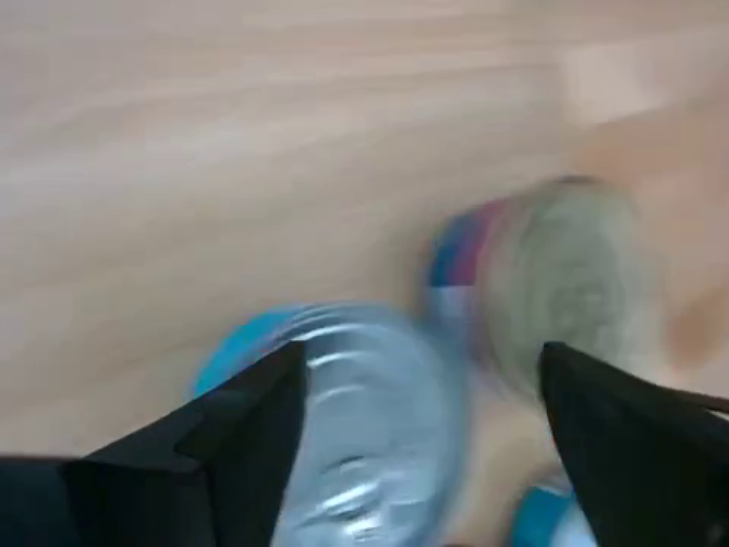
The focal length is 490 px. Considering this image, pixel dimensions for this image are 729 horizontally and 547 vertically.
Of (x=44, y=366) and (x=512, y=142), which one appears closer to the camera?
(x=44, y=366)

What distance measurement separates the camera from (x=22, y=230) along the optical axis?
124 millimetres

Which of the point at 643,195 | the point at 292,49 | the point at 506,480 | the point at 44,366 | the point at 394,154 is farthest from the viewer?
the point at 643,195

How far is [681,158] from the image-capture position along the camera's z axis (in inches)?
14.10

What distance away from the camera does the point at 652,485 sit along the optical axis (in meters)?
0.063

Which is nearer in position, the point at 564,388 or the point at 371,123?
the point at 564,388

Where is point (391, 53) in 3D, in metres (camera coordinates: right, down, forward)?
(0.010, -0.079, 0.178)

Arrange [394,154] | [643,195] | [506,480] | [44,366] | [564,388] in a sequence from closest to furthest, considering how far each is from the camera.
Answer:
[564,388] < [44,366] < [394,154] < [506,480] < [643,195]

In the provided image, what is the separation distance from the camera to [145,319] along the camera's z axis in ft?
0.454

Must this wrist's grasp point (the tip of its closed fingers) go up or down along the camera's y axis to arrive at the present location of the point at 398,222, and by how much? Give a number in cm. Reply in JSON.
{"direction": "up", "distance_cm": 3.9}

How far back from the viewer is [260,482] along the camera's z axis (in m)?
0.077

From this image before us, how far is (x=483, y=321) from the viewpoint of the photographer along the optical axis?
155mm

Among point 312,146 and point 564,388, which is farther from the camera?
point 312,146

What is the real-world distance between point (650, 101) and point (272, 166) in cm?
30.4

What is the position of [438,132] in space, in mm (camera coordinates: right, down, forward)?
(28, -54, 189)

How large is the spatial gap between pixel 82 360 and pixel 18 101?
6.8 centimetres

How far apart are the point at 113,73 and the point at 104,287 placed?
0.058 meters

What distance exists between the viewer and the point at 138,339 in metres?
0.138

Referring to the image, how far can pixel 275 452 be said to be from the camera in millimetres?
85

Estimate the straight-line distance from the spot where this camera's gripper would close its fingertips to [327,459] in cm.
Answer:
4.7

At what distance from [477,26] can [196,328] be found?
0.160m

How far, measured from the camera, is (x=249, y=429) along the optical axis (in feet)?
0.235

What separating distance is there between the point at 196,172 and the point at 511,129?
0.133 meters

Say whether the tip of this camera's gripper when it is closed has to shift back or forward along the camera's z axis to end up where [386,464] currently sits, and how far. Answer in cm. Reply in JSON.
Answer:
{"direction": "forward", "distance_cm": 3.6}

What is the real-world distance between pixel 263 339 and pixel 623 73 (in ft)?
1.010

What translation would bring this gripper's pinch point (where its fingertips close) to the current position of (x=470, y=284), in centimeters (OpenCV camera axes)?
(2.3, -1.6, 4.9)

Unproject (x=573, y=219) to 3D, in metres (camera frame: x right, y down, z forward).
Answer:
(0.073, -0.019, 0.170)
